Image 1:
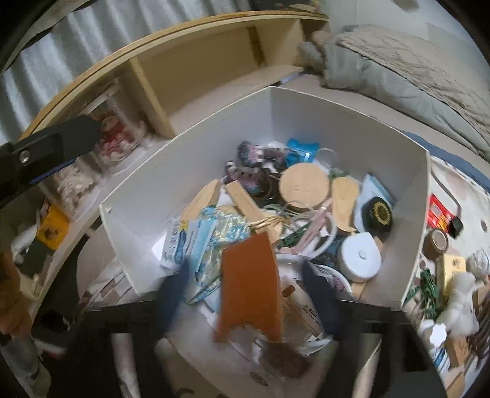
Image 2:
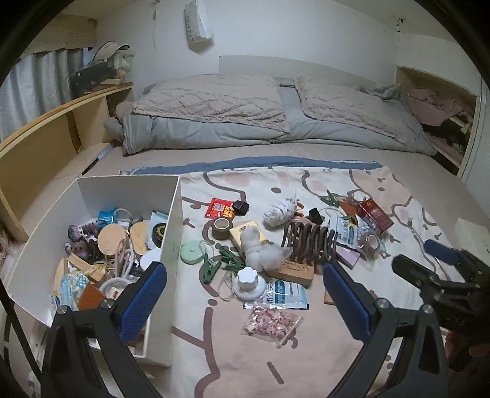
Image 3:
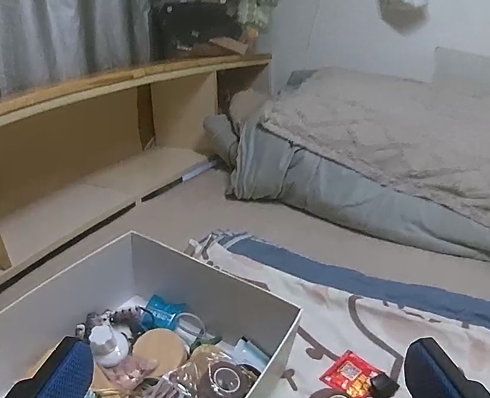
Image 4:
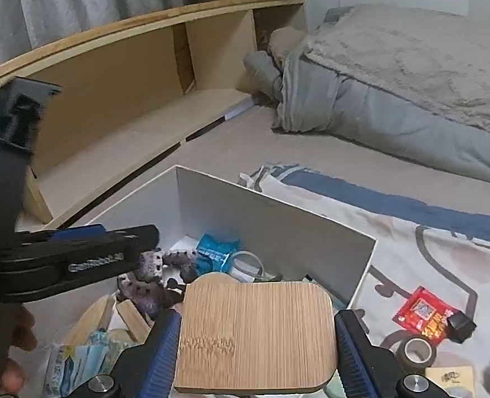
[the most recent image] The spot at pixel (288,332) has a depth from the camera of 10.8 cm.
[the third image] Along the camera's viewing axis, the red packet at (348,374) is 41.8 cm out.
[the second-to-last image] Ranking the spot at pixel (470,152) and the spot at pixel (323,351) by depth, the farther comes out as the spot at pixel (470,152).
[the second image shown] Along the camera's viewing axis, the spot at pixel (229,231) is 34.5 cm out.
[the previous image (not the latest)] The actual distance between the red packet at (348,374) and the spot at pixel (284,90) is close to 82.8 cm.
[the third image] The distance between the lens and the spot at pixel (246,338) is 45.0 cm.
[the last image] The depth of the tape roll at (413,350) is 28.8 cm.
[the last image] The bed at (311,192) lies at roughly 53.1 cm from the camera.
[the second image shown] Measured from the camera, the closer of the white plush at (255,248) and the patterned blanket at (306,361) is the patterned blanket.
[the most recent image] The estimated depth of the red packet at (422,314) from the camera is 34.0 cm.
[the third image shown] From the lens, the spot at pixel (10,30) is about 71.9 cm away.
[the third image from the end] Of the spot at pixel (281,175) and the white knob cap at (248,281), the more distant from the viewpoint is the spot at pixel (281,175).
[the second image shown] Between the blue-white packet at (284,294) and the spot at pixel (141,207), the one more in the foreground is the blue-white packet at (284,294).
